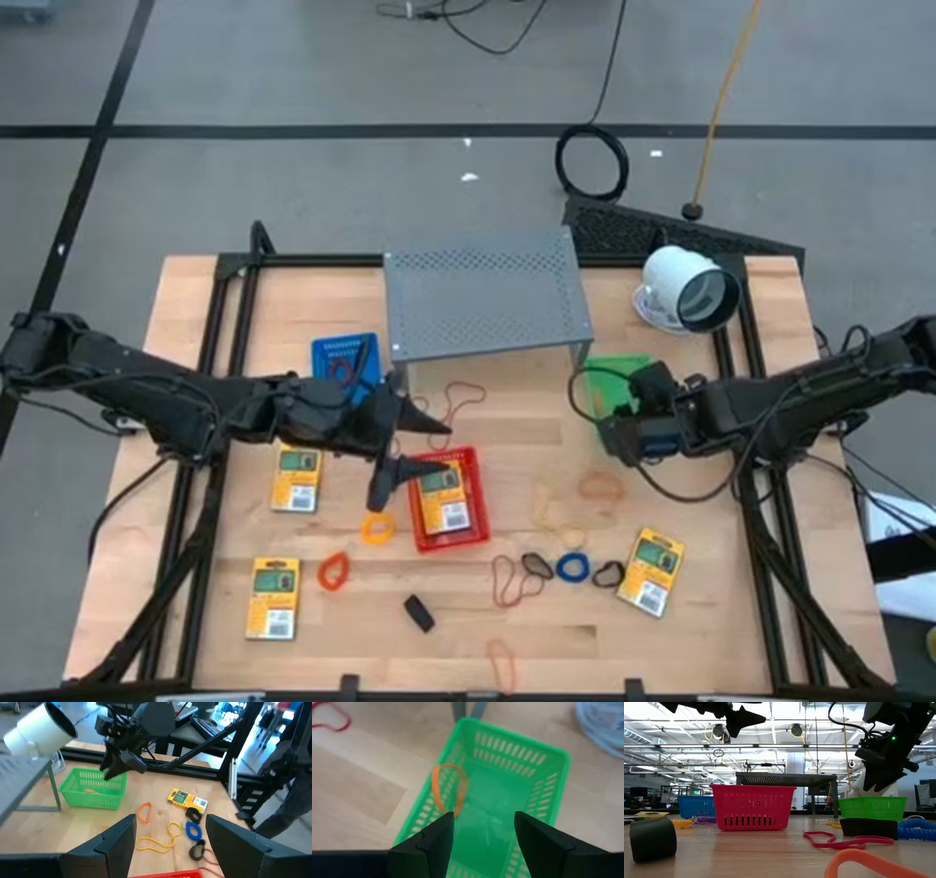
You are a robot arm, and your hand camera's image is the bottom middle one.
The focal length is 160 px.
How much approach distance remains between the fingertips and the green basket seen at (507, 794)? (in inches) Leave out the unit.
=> 3.4
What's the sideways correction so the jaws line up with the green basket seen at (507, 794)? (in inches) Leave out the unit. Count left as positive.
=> -1.5
